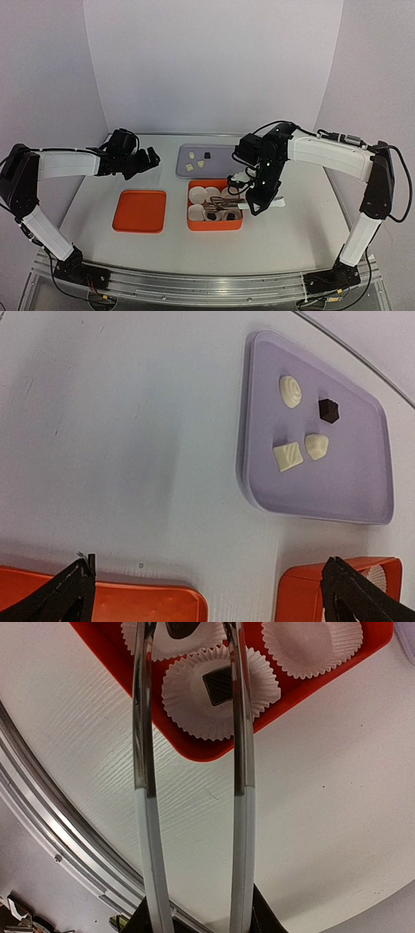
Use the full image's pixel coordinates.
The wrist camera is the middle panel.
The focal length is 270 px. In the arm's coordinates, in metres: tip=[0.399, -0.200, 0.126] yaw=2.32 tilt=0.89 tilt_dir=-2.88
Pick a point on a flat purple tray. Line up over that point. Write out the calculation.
Flat purple tray: pixel (341, 469)
Spot straight below the gripper: (133, 549)
Offset right in the picture ≈ 0.262 m
Offset up in the picture ≈ 0.087 m
Picture right, in the arm's axes = (cos(yaw), sin(yaw)) = (cos(2.32), sin(2.32)) = (-0.681, 0.732)
Picture up, in the arm's axes = (-sin(yaw), cos(yaw)) = (-0.732, -0.681)
Move = offset right * picture right + offset up * picture up = 0.262 * (-0.681, 0.732) + 0.087 * (-0.732, -0.681) = (-0.242, 0.133) m
Goal = tip + move = (0.399, -0.200) + (-0.242, 0.133) = (0.157, -0.067) m
Distance to move = sqrt((-0.242)^2 + 0.133^2) = 0.276 m
Lined up before moving (within 0.02 m)? 0.276 >= 0.02, so no
